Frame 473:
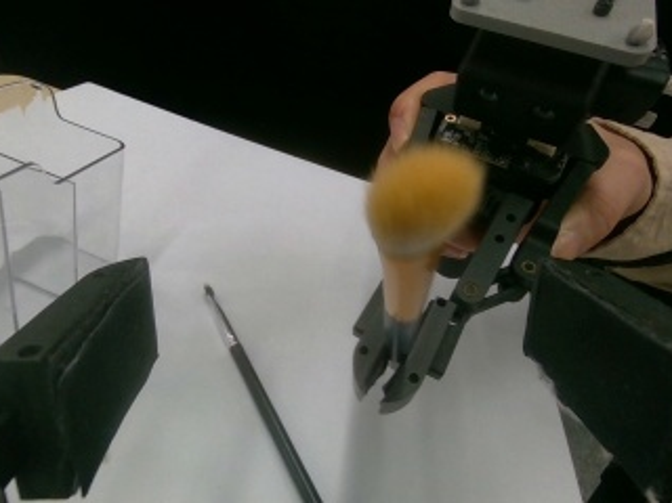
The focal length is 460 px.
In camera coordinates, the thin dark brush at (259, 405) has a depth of twenty-three centimetres.
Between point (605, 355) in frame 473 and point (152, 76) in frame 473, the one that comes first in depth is point (605, 355) in frame 473.
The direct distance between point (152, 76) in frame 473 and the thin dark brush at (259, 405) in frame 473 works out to ninety-one centimetres.
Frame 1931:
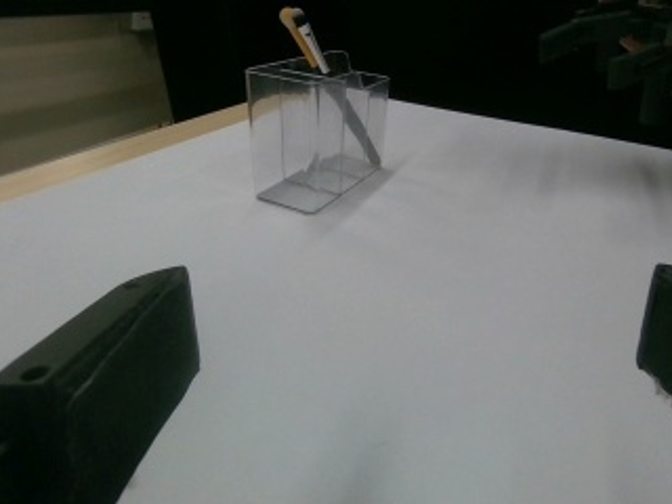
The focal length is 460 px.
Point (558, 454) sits nineteen centimetres from the camera.
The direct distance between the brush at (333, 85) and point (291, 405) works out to twenty-two centimetres.
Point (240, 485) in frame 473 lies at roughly twenty centimetres from the camera.
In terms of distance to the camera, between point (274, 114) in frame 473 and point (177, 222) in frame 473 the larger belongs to point (274, 114) in frame 473.
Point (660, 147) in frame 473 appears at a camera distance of twenty-three centimetres.
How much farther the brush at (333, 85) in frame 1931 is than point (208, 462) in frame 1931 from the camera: fourteen centimetres.
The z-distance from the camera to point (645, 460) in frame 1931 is eighteen centimetres.
